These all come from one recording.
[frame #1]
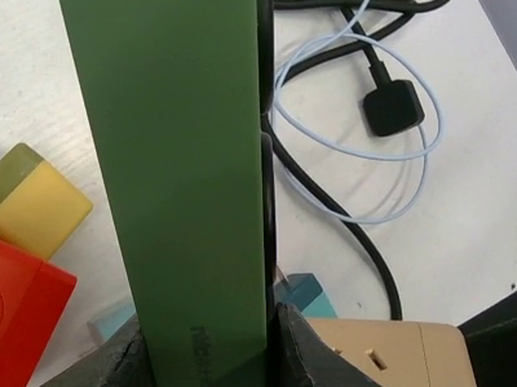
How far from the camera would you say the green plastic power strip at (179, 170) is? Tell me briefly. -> Around 3.4 inches.
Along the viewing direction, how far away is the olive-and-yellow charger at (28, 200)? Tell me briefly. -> 8.8 inches.
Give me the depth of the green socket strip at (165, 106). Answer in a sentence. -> It's roughly 3.2 inches from the lens.
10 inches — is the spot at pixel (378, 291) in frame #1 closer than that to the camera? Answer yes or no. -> no
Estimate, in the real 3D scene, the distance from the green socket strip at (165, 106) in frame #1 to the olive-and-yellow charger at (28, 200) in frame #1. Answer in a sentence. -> They're about 6.6 inches apart.
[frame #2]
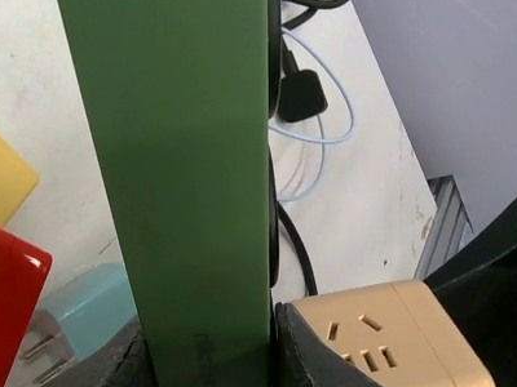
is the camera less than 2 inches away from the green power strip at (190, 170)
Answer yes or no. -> no
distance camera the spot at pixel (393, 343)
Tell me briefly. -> 6.4 inches from the camera.
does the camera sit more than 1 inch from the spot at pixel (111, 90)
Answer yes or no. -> yes
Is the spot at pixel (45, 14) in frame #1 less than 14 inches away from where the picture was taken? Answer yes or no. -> yes
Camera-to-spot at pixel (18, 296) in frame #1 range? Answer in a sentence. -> That's 7.3 inches.
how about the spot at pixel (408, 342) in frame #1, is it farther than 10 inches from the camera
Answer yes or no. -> no
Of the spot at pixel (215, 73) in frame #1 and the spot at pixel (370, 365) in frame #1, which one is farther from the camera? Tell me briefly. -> Looks like the spot at pixel (370, 365) in frame #1.
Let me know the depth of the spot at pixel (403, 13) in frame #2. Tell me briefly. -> 22.7 inches from the camera.
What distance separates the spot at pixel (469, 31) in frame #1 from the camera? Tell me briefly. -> Roughly 18.4 inches from the viewpoint.
